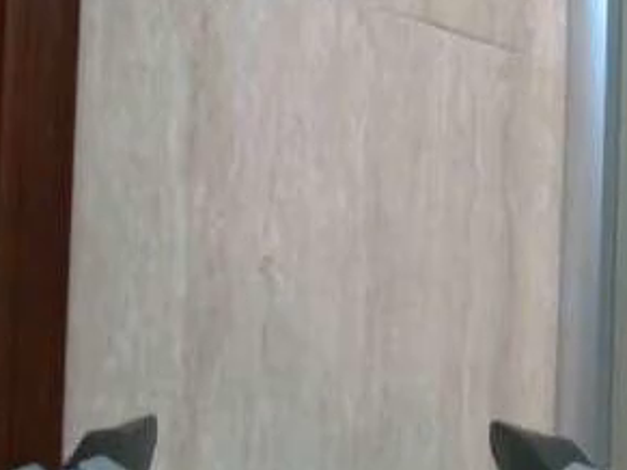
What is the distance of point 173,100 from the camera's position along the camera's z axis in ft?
1.490

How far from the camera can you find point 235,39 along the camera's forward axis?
1.577 feet

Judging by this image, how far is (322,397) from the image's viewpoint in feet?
1.750

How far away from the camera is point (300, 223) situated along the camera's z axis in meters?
0.517

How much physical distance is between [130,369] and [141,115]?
0.398 feet

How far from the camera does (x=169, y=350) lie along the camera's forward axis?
0.458m

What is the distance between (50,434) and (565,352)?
49.8 cm

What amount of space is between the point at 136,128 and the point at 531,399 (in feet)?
1.428

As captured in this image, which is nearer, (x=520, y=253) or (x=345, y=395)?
(x=345, y=395)

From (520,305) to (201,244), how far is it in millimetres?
340

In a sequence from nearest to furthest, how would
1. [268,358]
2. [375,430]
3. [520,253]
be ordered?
1. [268,358]
2. [375,430]
3. [520,253]

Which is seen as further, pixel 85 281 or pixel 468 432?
pixel 468 432

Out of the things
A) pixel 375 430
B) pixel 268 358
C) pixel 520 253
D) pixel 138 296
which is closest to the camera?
pixel 138 296

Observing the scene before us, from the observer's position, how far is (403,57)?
0.575 m

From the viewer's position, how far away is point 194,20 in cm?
46.2

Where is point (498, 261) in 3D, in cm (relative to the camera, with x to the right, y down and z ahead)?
(17.0, 1.8, 65.0)

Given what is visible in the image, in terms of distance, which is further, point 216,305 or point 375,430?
point 375,430

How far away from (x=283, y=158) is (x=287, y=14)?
0.259 feet

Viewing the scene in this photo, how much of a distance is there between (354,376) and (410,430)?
0.239 ft

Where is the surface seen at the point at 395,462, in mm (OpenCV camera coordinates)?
(67, 138, 579)

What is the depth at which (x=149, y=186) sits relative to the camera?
447mm

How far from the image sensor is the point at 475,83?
626mm

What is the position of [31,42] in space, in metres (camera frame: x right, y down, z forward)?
(-0.158, -0.081, 0.383)
